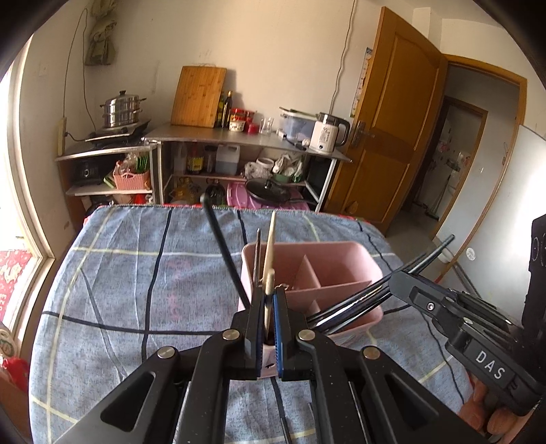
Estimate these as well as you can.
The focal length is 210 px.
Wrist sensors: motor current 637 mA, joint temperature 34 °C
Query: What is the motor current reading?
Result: 637 mA
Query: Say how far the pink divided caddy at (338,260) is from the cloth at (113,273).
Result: Roughly 13.9 inches in a straight line.
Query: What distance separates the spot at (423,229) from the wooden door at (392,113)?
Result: I'd say 84.2 inches.
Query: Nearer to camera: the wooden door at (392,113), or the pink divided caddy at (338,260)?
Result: The pink divided caddy, it seems.
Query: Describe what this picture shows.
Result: A black gripper is over a table with a plaid cloth and a pink caddy holding thin sticks, with a kitchen counter and an open wooden door behind it.
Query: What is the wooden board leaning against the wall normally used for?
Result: Cutting food on
